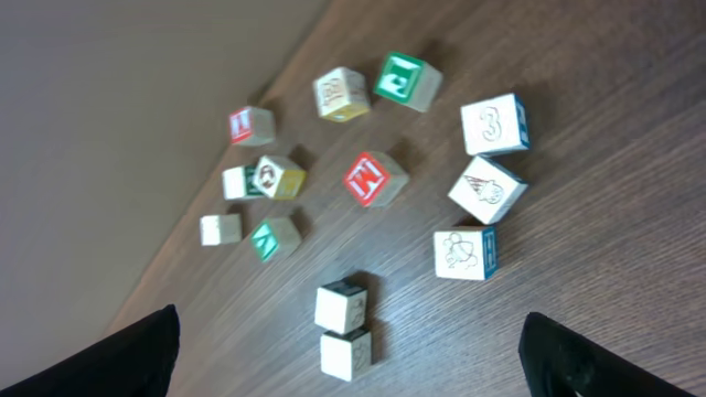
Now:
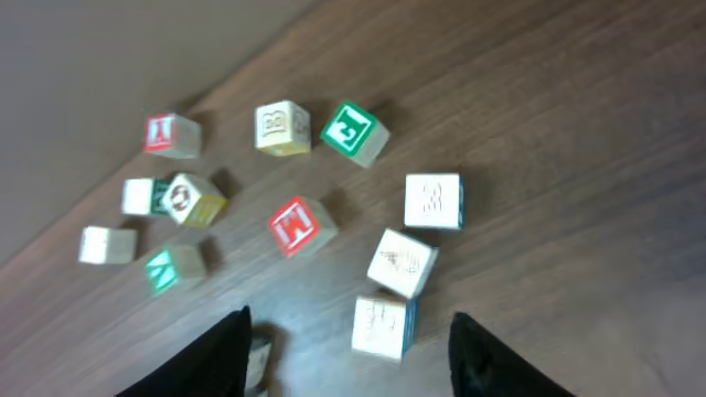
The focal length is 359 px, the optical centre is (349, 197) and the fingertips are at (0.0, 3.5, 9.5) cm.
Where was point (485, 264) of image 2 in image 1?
[561, 178]
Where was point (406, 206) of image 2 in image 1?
[466, 137]
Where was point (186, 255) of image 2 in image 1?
[282, 225]
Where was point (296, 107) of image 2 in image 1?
[349, 71]
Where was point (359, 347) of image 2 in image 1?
[443, 275]
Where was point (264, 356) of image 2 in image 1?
[362, 302]
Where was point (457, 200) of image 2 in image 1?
[515, 119]
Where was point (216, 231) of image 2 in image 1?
[302, 200]
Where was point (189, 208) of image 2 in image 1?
[276, 184]
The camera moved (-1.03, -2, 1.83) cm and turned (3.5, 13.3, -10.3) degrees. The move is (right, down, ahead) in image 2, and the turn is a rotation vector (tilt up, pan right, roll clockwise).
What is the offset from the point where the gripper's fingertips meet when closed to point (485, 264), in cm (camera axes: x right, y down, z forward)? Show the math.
Same point in image 1: (561, 178)
Lens distortion: small
With the camera's turn undone = (561, 178) rotated by (-3.5, -13.3, 10.3) degrees = (459, 228)
Disparity in y = 228 − 264 = -36 px
Pixels from centre = 228 − 197 = 31 px
Depth = (focal length × move down − pixels from centre × move ahead) / disparity = (359 × (-2) − 31 × 1.83) / (-36) = (-718 − 56.73) / (-36) = -774.73 / (-36) = 21.5 cm
Right of the camera = (x − centre x) × depth / focal length = (485 − 349) × 21.5 / 359 = 8.1 cm
Down from the camera = (y − centre y) × depth / focal length = (264 − 197) × 21.5 / 359 = 4.0 cm
Offset = (right, down, depth) − fingertips = (8.1, 4.0, 21.5) − (0.0, 3.5, 9.5) = (8.1, 0.5, 12.0) cm
Between the fingers? no
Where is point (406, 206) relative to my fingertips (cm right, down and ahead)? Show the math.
Same point in image 1: (466, 137)
Lens distortion: small
With the camera's turn undone = (466, 137) rotated by (-3.5, -13.3, 10.3) degrees = (385, 175)
Disparity in y = 175 − 206 = -31 px
Pixels from centre = 175 − 197 = -22 px
Depth = (focal length × move down − pixels from centre × move ahead) / disparity = (359 × (-2) − (-22) × 1.83) / (-31) = (-718 − (-40.26)) / (-31) = -677.74 / (-31) = 21.9 cm
Right of the camera = (x − centre x) × depth / focal length = (406 − 349) × 21.9 / 359 = 3.5 cm
Down from the camera = (y − centre y) × depth / focal length = (206 − 197) × 21.9 / 359 = 0.5 cm
Offset = (right, down, depth) − fingertips = (3.5, 0.5, 21.9) − (0.0, 3.5, 9.5) = (3.5, -3.0, 12.4) cm
Between the fingers? no
